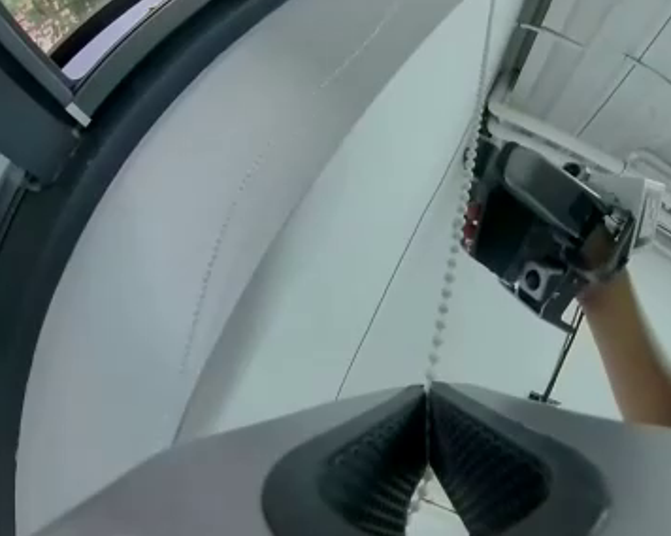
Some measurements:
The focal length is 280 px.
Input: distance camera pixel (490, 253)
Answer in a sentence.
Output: I'd estimate 0.214 m.
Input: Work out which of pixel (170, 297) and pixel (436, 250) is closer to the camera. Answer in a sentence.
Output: Pixel (170, 297) is closest.
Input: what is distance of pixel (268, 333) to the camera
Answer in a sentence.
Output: The depth is 0.296 m.
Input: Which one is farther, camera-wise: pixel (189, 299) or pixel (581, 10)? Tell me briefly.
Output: Farther: pixel (581, 10)
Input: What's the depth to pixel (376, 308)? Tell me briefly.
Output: Depth: 0.965 m.
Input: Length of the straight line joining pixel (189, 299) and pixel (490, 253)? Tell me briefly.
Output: ~0.251 m
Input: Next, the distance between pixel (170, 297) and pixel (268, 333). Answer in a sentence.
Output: My estimate is 0.099 m.
